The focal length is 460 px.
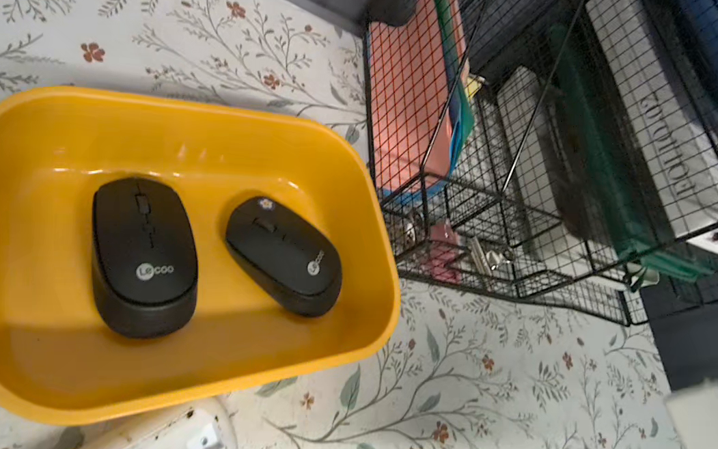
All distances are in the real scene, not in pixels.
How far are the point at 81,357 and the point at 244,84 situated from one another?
244 mm

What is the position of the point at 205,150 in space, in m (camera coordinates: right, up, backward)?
(-0.109, 0.049, -0.319)

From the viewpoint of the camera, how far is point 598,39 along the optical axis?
0.52 meters

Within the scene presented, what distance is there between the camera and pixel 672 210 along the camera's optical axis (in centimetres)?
42.2

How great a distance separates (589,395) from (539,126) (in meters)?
0.29

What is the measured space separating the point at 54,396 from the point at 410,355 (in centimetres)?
25.7

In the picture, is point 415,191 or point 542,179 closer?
point 415,191

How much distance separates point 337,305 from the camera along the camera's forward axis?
0.35m

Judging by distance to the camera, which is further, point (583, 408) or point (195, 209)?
point (583, 408)

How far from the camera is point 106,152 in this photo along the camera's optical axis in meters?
0.29

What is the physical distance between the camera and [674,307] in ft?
2.00

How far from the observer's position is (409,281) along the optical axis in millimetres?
425

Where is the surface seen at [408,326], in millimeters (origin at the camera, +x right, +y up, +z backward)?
(42, -82, -402)

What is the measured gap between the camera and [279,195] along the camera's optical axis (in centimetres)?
37.0

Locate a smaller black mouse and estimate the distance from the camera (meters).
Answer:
(284,255), 0.322 meters

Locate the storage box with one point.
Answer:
(180, 376)

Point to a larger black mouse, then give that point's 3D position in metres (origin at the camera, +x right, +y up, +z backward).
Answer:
(143, 255), at (-0.127, -0.017, -0.263)

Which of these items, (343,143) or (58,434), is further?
(343,143)

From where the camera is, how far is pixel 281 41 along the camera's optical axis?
1.464ft

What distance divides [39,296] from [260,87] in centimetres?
23.9
